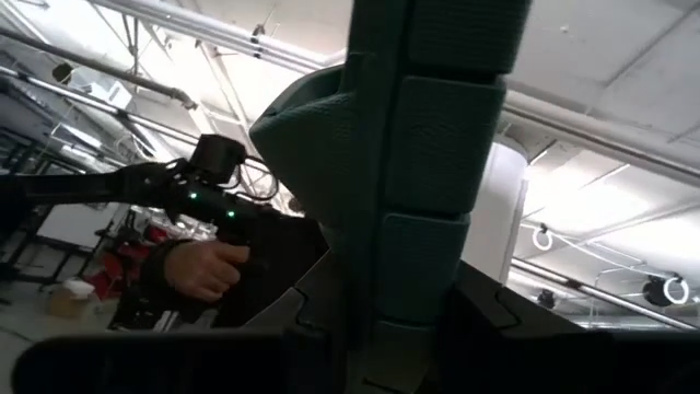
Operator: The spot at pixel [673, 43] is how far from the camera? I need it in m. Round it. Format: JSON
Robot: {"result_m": 1.89}
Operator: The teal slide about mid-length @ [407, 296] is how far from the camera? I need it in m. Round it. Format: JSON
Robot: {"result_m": 0.07}
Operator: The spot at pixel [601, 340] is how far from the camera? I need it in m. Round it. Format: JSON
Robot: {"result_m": 0.04}
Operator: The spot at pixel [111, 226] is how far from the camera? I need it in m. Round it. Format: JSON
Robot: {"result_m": 4.76}
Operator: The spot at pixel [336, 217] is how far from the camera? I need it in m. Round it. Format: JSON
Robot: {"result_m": 0.07}
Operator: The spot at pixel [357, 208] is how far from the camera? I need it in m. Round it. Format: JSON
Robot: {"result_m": 0.07}
